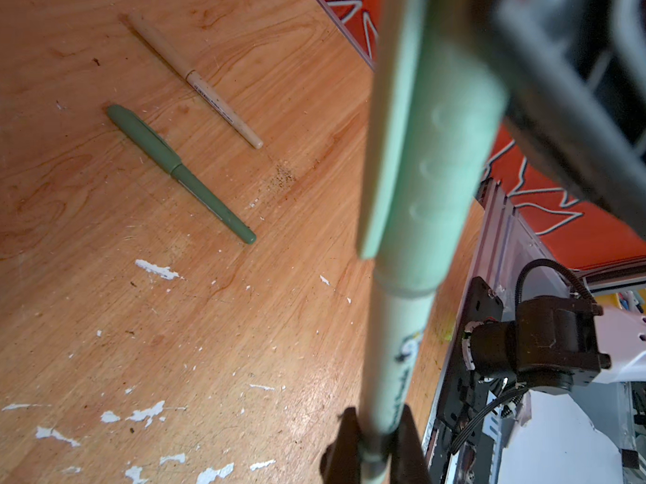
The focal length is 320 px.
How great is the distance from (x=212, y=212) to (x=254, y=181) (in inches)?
2.01

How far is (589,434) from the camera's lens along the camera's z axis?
485 mm

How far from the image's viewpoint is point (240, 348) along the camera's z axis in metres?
0.268

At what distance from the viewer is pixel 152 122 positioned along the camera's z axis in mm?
285

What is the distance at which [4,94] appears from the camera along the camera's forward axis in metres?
0.245

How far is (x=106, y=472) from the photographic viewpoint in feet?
0.702

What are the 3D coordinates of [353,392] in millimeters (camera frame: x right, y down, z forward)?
(31, 134, 303)

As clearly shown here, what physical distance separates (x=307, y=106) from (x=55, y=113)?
0.708 ft

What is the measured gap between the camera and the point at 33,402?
210 mm

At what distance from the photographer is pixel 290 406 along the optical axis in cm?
27.3

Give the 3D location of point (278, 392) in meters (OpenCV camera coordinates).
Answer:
(-0.034, 0.116, 0.272)

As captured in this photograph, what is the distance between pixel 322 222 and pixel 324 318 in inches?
3.64

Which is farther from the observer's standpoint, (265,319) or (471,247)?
(471,247)

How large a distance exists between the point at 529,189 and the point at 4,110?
25.74 inches

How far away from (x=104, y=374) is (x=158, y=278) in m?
0.063

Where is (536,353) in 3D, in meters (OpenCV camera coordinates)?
(0.208, 0.102, 0.283)

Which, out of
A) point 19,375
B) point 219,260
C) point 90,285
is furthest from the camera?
point 219,260

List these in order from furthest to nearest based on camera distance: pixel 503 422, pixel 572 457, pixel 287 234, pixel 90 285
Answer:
pixel 572 457, pixel 503 422, pixel 287 234, pixel 90 285

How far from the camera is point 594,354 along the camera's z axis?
0.854 feet

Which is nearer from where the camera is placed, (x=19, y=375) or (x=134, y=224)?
(x=19, y=375)

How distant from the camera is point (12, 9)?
10.25 inches

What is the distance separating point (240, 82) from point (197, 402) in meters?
0.276

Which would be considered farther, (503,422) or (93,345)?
(503,422)
